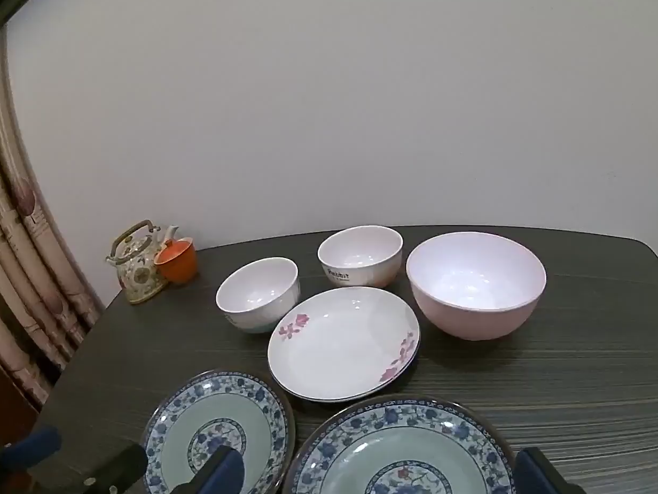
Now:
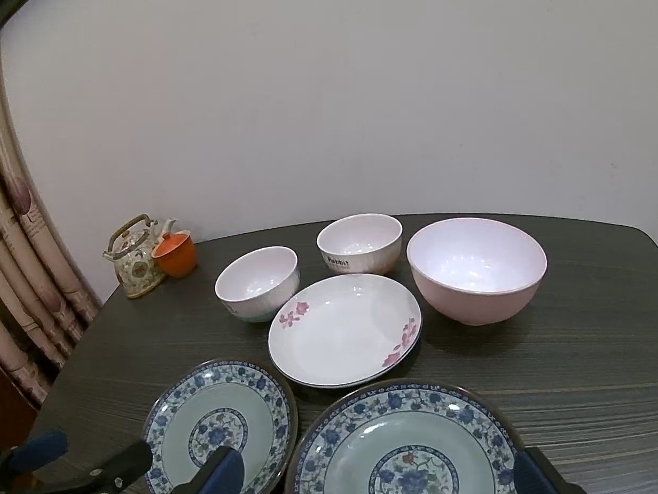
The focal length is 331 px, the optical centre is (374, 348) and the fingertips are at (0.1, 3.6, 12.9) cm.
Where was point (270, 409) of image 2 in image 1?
[269, 420]
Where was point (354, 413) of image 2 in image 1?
[351, 427]
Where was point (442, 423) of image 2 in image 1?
[438, 439]
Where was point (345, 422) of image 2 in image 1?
[341, 436]
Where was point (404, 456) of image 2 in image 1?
[399, 471]
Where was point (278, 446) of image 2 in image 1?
[275, 458]
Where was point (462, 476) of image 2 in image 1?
[456, 492]
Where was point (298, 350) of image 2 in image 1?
[297, 363]
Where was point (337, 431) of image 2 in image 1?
[333, 444]
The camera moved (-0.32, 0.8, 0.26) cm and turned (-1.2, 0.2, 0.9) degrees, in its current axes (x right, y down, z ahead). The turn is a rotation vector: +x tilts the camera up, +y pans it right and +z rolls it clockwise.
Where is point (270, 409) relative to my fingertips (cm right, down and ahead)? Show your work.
Same point in image 1: (269, 420)
Lens distortion: small
Without the rotation = (269, 420) rotated by (1.2, -0.2, -0.9) degrees = (269, 414)
Parallax in y = 414 − 409 = 5 px, too small to triangulate
Depth ≈ 31.4 cm
Right of the camera ≈ -10.3 cm
Down from the camera ≈ 6.0 cm
From the fingertips = (right, down, depth) − fingertips = (-10.3, 6.0, 31.4) − (0.1, 3.6, 12.9) = (-10.4, 2.4, 18.5) cm
If I closed now, would that point be between the fingertips? no
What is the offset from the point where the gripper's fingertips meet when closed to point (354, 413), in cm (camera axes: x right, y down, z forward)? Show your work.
Same point in image 1: (351, 427)
Lens distortion: small
Without the rotation = (351, 427) rotated by (1.2, -0.2, -0.9) degrees = (351, 420)
Parallax in y = 420 − 413 = 7 px, too small to triangulate
Depth ≈ 29.6 cm
Right of the camera = (x − centre x) × depth / focal length = (354 − 374) × 29.6 / 331 = -1.8 cm
Down from the camera = (y − centre y) × depth / focal length = (413 − 348) × 29.6 / 331 = 5.8 cm
From the fingertips = (right, down, depth) − fingertips = (-1.8, 5.8, 29.6) − (0.1, 3.6, 12.9) = (-1.9, 2.2, 16.7) cm
If I closed now, would that point be between the fingertips? no
